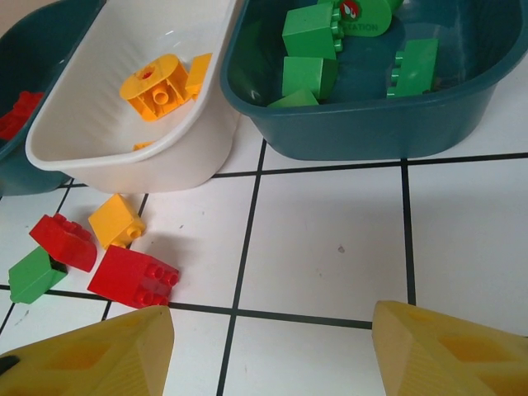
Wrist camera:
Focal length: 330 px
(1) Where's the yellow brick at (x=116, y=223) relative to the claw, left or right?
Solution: Left.
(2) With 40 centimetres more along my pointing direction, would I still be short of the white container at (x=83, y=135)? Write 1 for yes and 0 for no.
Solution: 0
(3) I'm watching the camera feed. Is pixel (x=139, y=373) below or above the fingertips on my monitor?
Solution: Below.
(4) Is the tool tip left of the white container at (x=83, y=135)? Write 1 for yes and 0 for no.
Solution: 0
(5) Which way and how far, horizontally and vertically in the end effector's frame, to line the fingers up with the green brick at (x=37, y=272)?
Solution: Left 17.8 centimetres, down 8.9 centimetres.
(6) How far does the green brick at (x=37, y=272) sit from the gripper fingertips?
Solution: 23.8 centimetres.
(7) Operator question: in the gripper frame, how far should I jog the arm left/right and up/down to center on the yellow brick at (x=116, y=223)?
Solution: Left 11.5 centimetres, down 5.3 centimetres.
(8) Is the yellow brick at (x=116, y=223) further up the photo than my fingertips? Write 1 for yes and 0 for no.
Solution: 1.
